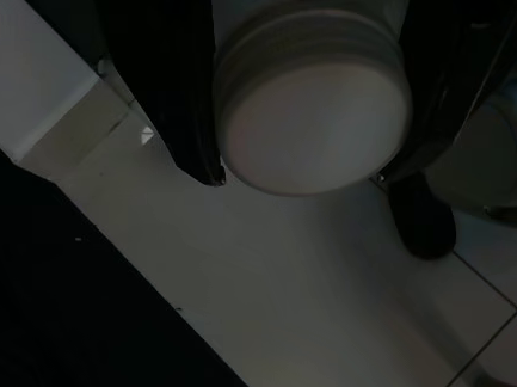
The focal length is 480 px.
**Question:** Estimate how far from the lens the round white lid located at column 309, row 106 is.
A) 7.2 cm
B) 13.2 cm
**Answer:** A

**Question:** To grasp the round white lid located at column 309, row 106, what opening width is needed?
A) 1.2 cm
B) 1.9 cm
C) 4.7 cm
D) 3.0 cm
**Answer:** D

